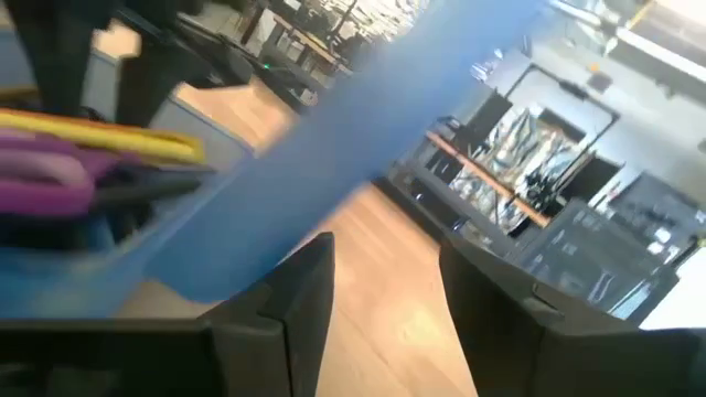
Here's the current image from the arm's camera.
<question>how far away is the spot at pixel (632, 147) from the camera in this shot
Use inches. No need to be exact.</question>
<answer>117 inches</answer>
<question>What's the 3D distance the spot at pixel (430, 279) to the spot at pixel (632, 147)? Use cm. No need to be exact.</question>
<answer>348 centimetres</answer>
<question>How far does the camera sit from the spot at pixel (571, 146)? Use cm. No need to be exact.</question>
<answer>301 centimetres</answer>
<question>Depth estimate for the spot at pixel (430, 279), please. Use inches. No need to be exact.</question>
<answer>16 inches</answer>
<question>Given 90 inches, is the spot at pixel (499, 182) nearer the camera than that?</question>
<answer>no</answer>
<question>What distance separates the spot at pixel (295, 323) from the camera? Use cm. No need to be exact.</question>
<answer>7 centimetres</answer>
